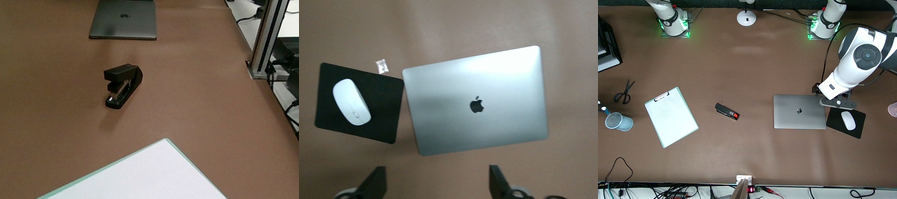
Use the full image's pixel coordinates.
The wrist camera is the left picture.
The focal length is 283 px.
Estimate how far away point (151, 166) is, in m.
0.538
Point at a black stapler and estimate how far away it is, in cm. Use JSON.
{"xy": [123, 85], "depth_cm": 66.1}
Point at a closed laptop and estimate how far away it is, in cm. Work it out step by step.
Location: (125, 20)
Edge pixels: (93, 18), (155, 20)
Apparent size = √((155 - 93)² + (20 - 18)²) = 62 px
Physical size ≈ 21.1 cm
Depth = focal length · physical size / apparent size = 283 · 21.1 / 62 = 96.3 cm
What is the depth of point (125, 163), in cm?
53.7
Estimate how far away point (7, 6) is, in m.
0.993
